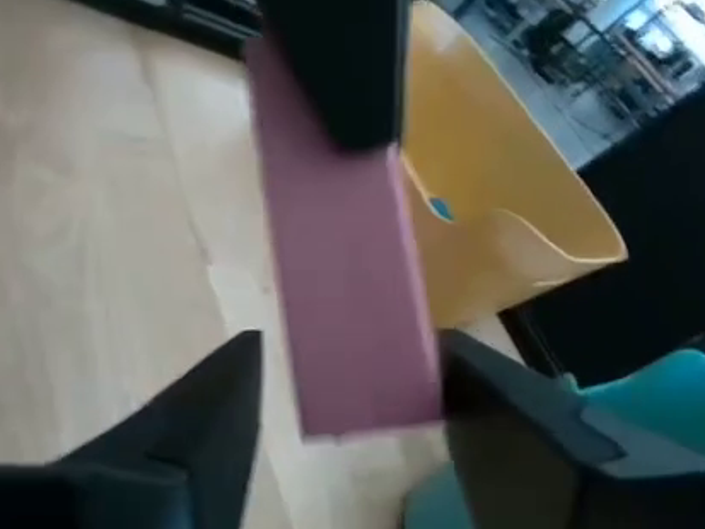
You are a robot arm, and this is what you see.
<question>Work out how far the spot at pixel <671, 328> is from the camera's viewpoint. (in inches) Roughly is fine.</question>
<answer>52 in.</answer>
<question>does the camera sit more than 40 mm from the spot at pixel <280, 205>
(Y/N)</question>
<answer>Y.</answer>
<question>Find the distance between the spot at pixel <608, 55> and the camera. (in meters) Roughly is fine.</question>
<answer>4.08 m.</answer>
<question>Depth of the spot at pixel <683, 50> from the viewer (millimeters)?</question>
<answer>3890 mm.</answer>
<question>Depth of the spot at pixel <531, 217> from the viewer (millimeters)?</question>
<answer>488 mm.</answer>
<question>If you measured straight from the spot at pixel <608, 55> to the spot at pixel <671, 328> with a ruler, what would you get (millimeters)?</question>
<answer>3374 mm.</answer>
